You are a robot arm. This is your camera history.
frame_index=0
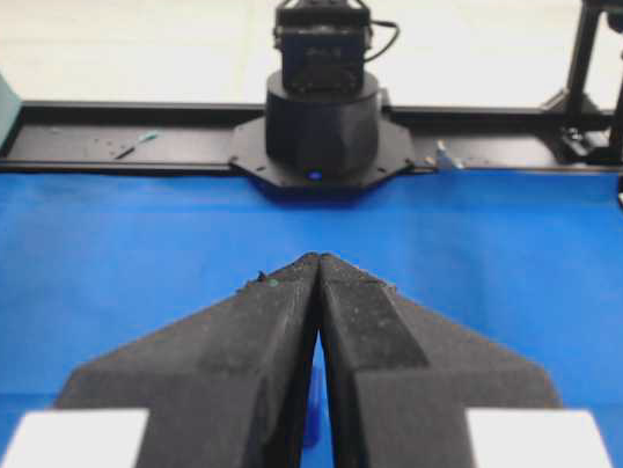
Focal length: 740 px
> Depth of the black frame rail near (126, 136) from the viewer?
I'd estimate 91.5 centimeters.
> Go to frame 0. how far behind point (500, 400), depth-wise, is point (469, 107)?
My estimate is 87.1 centimeters.
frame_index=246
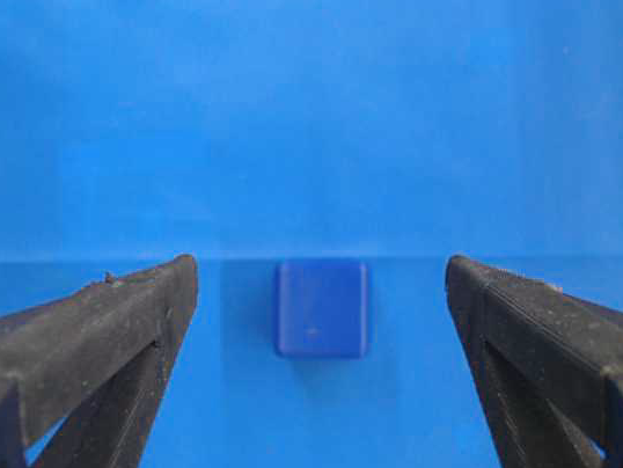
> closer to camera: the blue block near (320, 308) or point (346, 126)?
The blue block near (320, 308), by the look of it.
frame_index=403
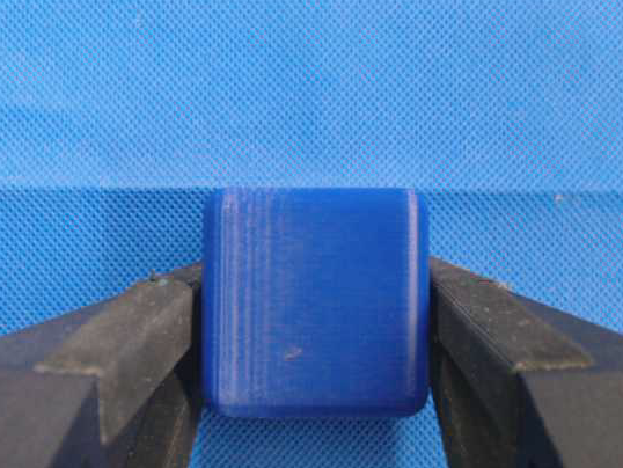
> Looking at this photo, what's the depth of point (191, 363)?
14.3 centimeters or so.
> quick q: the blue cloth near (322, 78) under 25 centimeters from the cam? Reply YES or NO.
YES
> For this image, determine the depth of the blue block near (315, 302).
Roughly 13.0 centimeters.
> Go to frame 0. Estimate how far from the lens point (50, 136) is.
Roughly 91.2 centimeters from the viewpoint.
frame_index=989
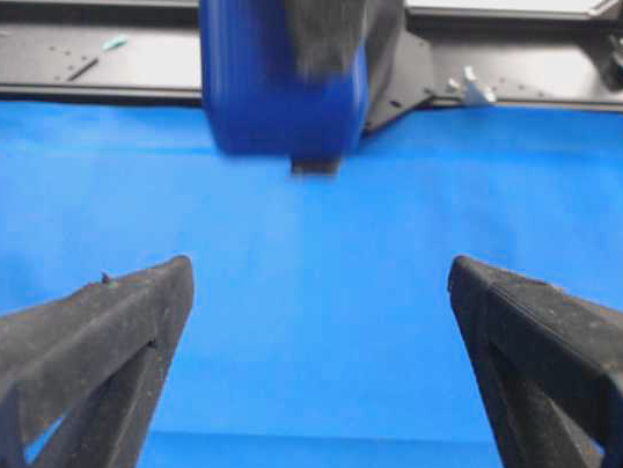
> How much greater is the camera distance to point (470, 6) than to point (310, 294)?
Point (470, 6) is 27.3 centimeters farther back.
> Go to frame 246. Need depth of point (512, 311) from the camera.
Depth: 12.1 centimeters.
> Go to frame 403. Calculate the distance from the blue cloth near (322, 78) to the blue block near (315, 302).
~6.3 centimeters
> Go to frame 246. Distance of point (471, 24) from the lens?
Somewhere near 35.7 centimeters.
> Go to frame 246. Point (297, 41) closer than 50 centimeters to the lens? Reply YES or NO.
YES
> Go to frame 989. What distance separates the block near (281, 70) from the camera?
Its depth is about 20.3 centimeters.
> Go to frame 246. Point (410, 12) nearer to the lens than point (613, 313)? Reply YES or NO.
NO
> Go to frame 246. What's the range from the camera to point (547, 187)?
About 35.1 centimeters from the camera.
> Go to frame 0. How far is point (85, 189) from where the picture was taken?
Estimated at 78.3 centimeters.
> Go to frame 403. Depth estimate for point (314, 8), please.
17.1 centimeters.
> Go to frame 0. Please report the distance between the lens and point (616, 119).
Estimated at 86.8 centimeters.
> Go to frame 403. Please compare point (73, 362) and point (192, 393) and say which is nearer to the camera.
Point (73, 362) is closest.
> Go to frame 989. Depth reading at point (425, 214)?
The camera is 58.2 centimeters from point (425, 214).
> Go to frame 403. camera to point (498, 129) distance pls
Looks like 16.9 centimeters.
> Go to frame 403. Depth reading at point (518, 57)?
Close to 16.9 centimeters.
